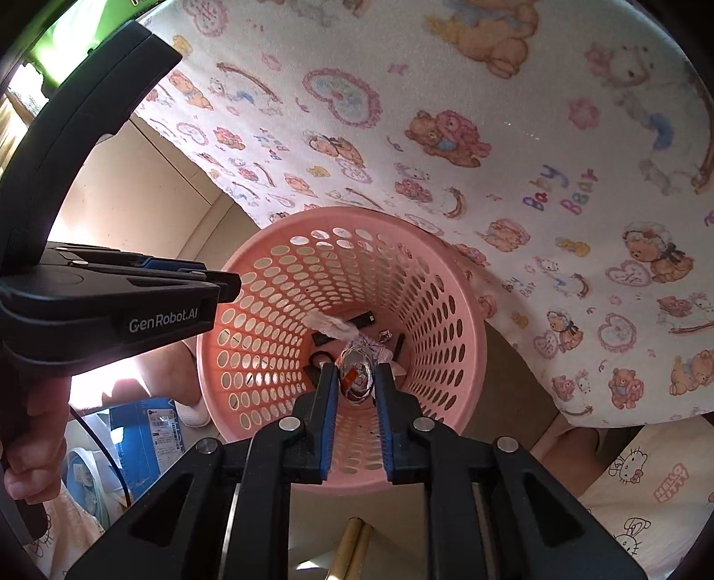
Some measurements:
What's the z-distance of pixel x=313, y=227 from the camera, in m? 0.248 m
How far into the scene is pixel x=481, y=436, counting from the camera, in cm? 35.5 cm
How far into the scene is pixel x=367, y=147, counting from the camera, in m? 0.121 m
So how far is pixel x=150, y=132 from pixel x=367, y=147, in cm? 37.0 cm
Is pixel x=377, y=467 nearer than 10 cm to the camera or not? No
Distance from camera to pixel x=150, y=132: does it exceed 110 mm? Yes
